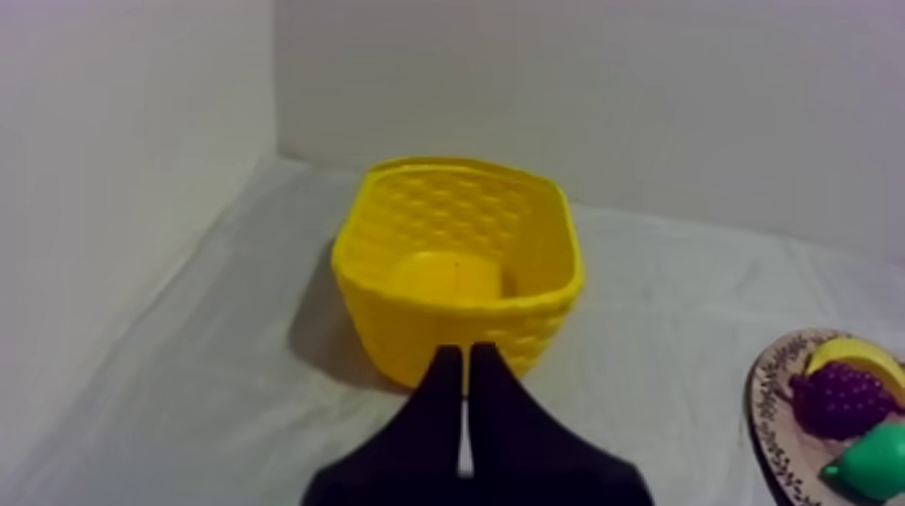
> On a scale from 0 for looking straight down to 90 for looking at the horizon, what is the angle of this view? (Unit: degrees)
55 degrees
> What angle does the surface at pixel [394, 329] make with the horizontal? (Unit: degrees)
82 degrees
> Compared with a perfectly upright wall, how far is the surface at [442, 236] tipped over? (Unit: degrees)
11 degrees
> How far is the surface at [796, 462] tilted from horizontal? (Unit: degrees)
9 degrees
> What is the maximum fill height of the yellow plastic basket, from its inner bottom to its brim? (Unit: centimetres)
11.3 centimetres
